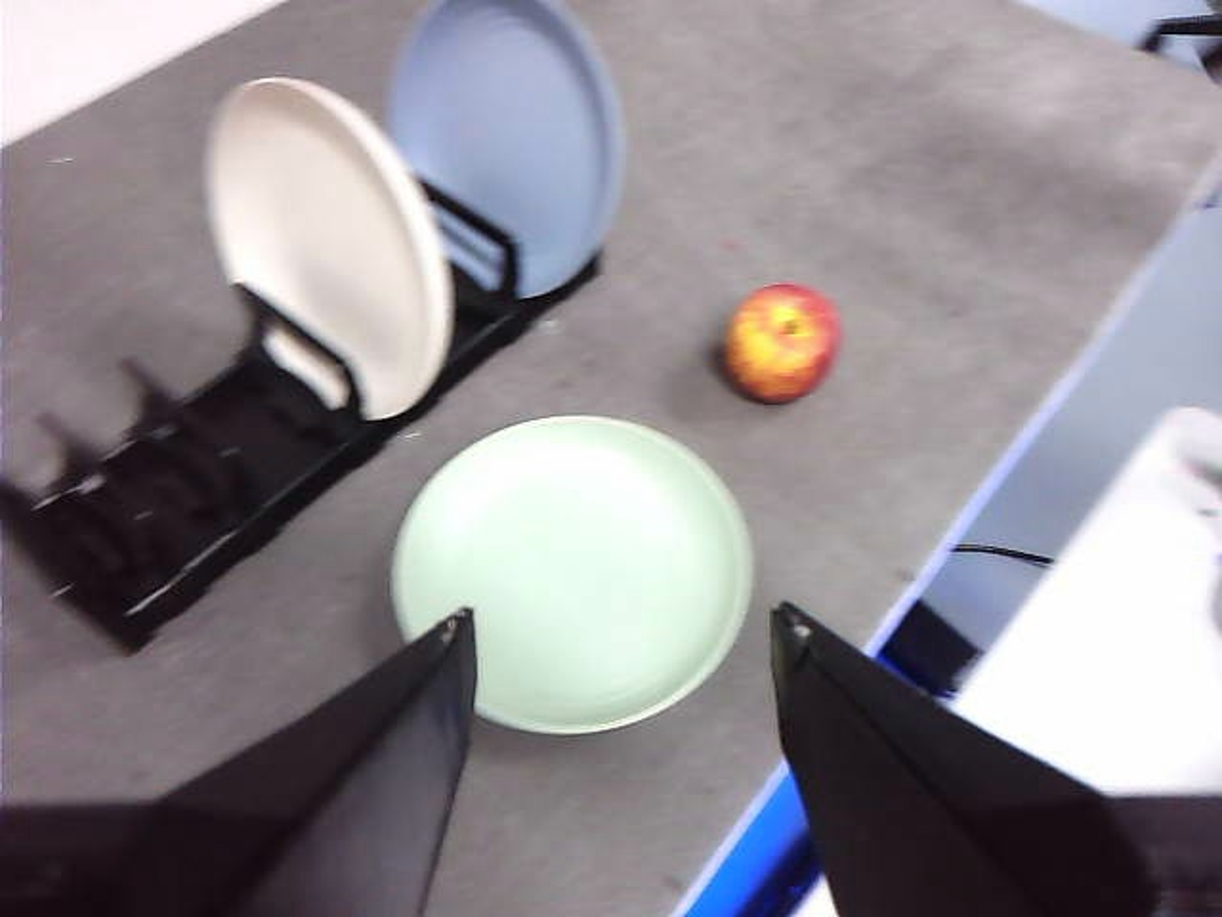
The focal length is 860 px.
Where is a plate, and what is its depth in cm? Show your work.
Position in the image: (592, 543)
Opposite edges: (462, 451), (690, 691)
Size in the image = √((690 − 462)² + (691 − 451)²) = 331 px
Actual size ≈ 19.9 cm
Depth = focal length × actual size / size in the image = 860 × 19.9 / 331 = 51.7 cm
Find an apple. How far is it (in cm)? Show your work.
Position in the image: (783, 335)
Opposite edges: (762, 400), (799, 288)
Size in the image = √((799 − 762)² + (400 − 288)²) = 118 px
Actual size ≈ 7.7 cm
Depth = focal length × actual size / size in the image = 860 × 7.7 / 118 = 56.1 cm
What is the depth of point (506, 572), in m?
0.512
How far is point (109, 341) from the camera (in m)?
0.614
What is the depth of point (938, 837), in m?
0.081
